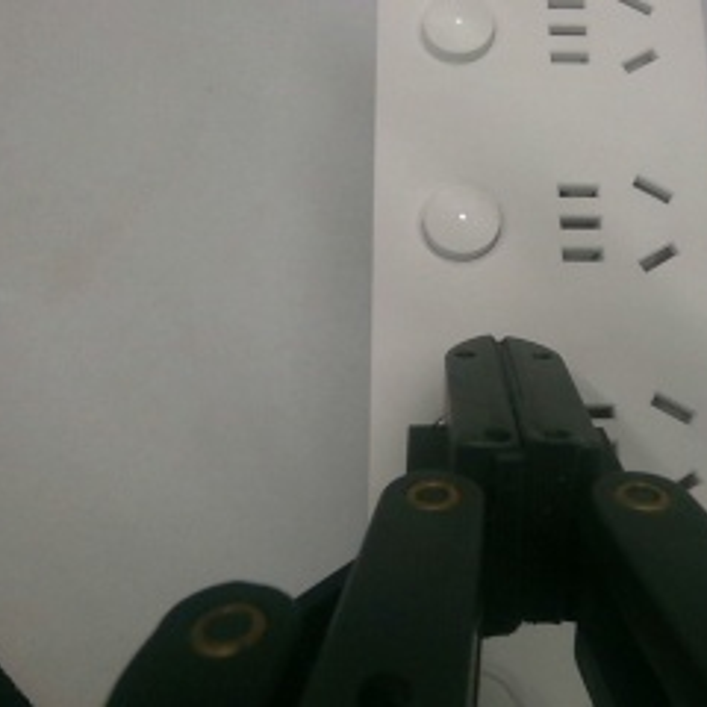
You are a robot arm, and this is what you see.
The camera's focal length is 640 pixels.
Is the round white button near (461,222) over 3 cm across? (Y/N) N.
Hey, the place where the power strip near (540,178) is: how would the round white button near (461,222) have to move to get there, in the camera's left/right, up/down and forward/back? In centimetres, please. right: 1.5 / up: 0.9 / forward: 0.4
